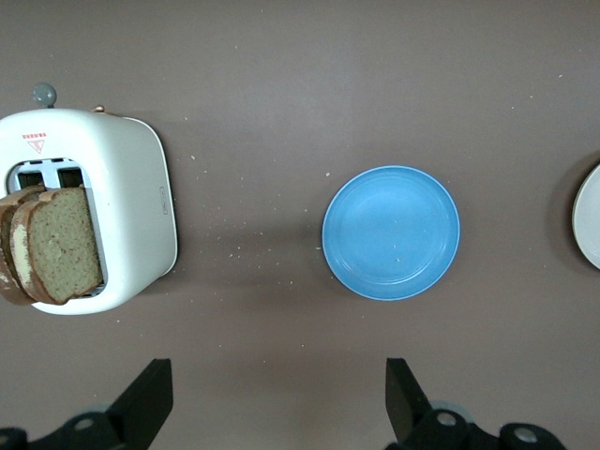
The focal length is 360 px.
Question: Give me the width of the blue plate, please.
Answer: about 19.7cm

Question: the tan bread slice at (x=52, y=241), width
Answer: about 7.9cm

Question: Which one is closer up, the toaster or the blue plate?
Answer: the toaster

